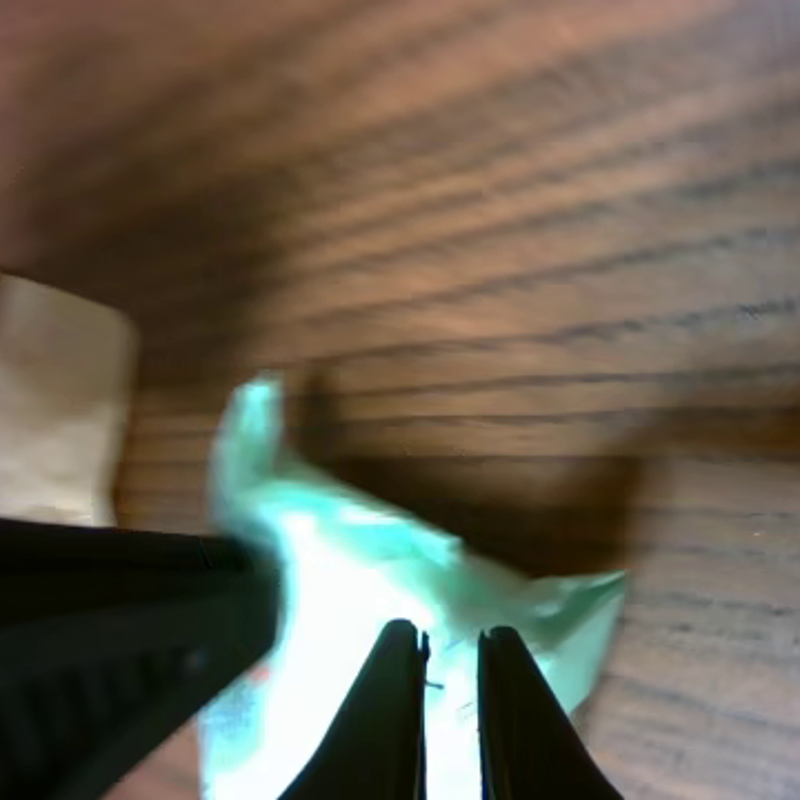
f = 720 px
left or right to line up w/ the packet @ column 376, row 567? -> left
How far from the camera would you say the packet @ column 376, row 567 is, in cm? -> 13.1
